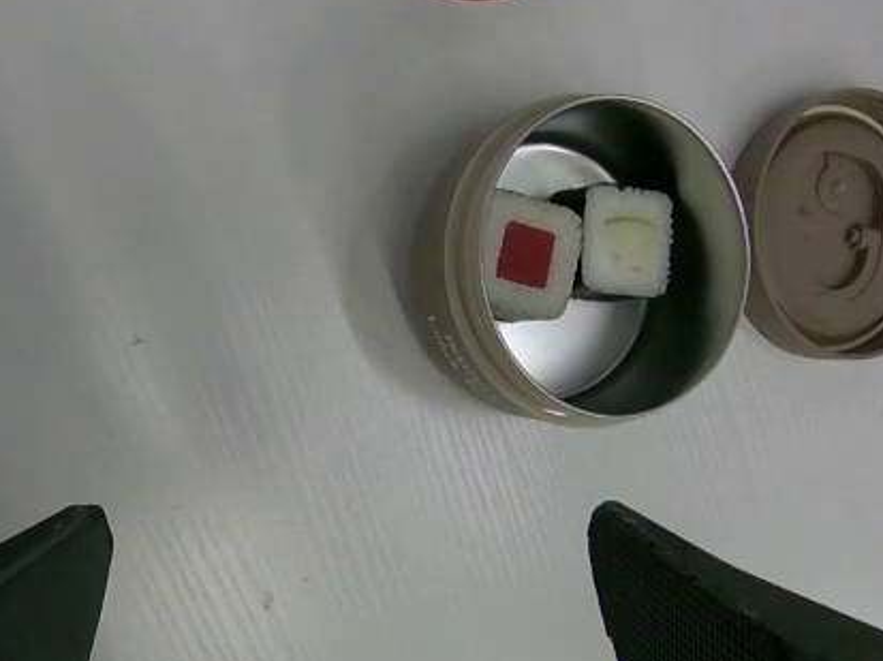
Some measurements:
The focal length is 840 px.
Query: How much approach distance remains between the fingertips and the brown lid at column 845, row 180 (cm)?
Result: 24.0
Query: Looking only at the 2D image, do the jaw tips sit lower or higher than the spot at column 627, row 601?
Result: higher
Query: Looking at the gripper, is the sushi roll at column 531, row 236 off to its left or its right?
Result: right
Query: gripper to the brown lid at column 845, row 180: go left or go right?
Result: right
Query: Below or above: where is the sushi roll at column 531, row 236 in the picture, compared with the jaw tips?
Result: above
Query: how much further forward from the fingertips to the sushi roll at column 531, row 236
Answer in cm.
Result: 15.7
